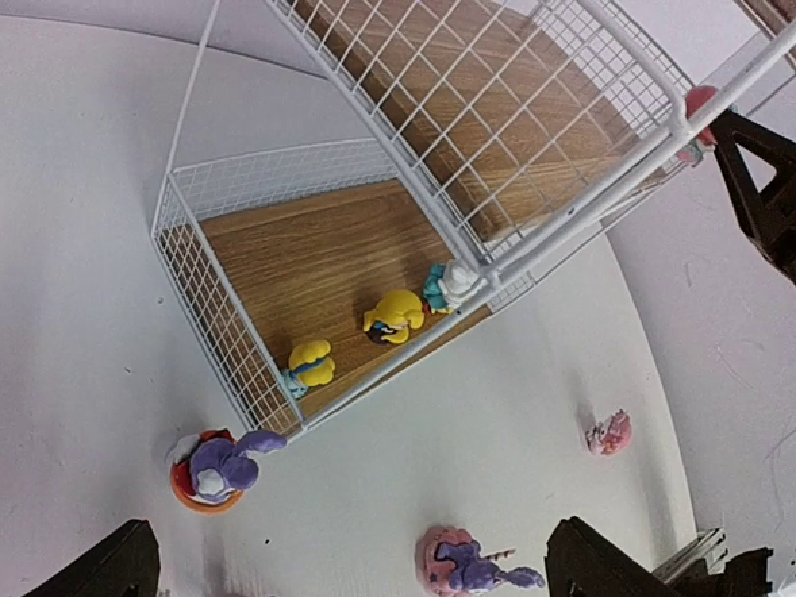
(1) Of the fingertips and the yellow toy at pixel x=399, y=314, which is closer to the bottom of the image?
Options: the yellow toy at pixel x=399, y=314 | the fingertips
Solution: the fingertips
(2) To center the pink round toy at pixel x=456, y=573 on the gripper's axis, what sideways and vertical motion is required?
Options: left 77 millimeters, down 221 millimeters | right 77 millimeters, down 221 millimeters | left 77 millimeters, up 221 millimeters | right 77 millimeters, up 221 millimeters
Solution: right 77 millimeters, down 221 millimeters
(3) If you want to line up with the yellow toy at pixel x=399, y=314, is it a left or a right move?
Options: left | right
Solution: right
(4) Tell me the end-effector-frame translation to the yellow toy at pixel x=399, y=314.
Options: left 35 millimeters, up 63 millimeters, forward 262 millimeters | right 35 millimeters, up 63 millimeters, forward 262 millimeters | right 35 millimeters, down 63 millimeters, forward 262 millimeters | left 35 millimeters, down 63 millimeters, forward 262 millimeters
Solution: right 35 millimeters, down 63 millimeters, forward 262 millimeters
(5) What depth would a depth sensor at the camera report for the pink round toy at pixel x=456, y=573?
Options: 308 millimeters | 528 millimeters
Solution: 308 millimeters
